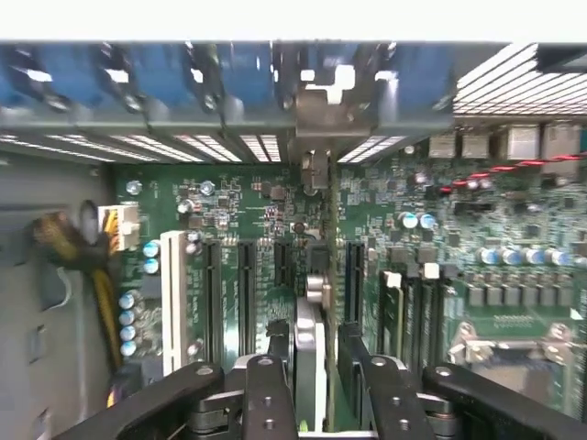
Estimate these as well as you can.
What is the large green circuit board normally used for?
It is normally used to connect the components of a computer and allow them to communicate.
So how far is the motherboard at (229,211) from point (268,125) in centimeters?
11.4
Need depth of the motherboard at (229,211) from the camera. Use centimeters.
20.7
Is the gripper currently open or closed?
Closed on an object
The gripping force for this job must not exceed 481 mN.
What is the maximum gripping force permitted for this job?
481 mN
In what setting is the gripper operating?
Inside a computer case
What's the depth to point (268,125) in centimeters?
9.9
